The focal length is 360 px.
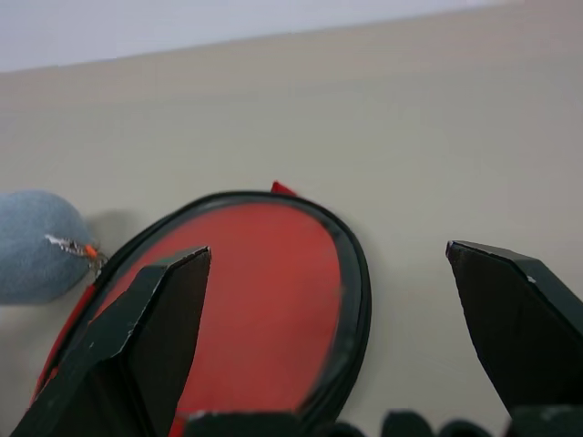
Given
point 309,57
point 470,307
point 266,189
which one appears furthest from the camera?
point 309,57

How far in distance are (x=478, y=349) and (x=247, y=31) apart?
553 mm

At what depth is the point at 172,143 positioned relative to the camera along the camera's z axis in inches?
13.75

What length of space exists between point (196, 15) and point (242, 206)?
16.73 inches

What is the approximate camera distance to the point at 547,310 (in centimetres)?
6.5

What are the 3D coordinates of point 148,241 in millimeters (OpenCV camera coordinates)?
(-93, 16, 241)

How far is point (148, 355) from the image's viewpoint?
63 millimetres

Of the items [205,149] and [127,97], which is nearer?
[205,149]

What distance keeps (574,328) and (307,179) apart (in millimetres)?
213

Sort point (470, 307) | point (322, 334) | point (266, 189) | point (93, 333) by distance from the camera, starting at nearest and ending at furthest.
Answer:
point (93, 333) → point (470, 307) → point (322, 334) → point (266, 189)

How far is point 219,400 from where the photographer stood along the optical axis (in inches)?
6.31

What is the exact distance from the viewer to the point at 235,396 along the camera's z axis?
159 mm

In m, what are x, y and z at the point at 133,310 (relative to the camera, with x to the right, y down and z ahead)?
(-0.028, 0.017, 0.065)

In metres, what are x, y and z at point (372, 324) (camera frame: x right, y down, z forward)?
(0.043, 0.053, 0.179)

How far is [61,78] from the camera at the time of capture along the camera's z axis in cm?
58.4

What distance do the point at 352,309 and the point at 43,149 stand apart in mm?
407

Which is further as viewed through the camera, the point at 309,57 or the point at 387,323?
the point at 309,57

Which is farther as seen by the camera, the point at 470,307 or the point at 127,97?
the point at 127,97

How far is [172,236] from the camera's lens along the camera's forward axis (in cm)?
24.2

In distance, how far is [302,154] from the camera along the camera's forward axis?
11.33 inches

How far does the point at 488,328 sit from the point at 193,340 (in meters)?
0.07

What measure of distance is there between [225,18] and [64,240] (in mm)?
432

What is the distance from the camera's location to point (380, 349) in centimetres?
16.9
